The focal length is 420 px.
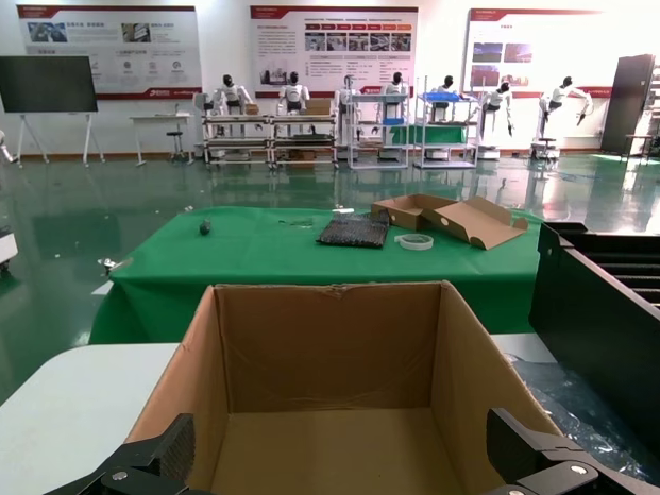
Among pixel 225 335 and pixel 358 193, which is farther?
pixel 358 193

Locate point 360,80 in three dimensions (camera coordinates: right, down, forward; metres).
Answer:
(0.522, -2.829, 7.046)

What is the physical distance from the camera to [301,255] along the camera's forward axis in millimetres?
1011

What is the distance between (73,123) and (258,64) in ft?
10.895

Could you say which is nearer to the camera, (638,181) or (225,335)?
(225,335)

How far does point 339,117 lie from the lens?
683.1 cm

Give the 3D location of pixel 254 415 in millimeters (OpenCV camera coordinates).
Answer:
(-83, 187, 459)

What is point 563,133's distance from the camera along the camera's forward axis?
272.59 inches

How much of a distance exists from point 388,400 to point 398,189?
5045 millimetres

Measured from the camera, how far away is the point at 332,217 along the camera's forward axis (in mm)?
1319

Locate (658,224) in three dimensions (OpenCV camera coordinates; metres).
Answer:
(3.141, -0.218, 3.969)

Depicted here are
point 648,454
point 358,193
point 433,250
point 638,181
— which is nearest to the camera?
point 648,454

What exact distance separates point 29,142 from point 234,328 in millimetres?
8365

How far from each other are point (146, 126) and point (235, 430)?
778.5cm

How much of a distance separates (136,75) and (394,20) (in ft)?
14.395

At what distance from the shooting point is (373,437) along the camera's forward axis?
429 mm

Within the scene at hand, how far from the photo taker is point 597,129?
7001mm

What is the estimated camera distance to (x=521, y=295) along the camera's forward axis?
92.3 centimetres

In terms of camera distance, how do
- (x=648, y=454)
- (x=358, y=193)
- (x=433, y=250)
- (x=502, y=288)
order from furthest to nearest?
(x=358, y=193) → (x=433, y=250) → (x=502, y=288) → (x=648, y=454)

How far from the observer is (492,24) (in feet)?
21.482

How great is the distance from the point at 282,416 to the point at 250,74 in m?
7.377

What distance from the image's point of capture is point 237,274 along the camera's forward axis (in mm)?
903

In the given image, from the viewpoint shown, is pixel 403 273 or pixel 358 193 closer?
pixel 403 273
